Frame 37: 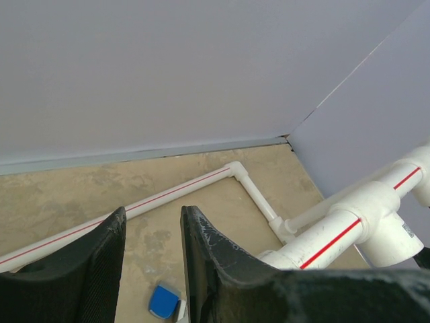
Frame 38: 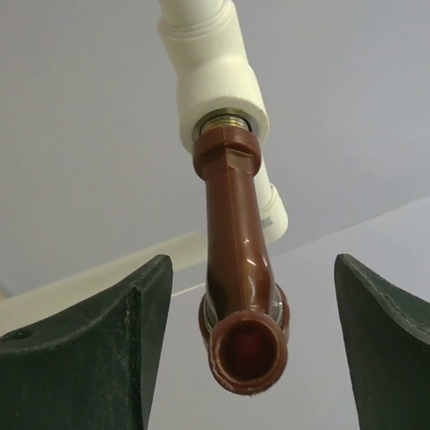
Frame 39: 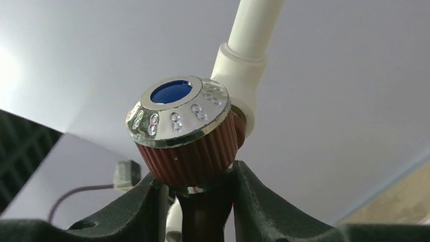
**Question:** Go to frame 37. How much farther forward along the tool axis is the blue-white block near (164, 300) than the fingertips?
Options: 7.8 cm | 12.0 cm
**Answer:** 7.8 cm

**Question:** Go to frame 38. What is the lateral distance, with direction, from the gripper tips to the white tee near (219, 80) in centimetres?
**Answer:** left by 1.3 cm

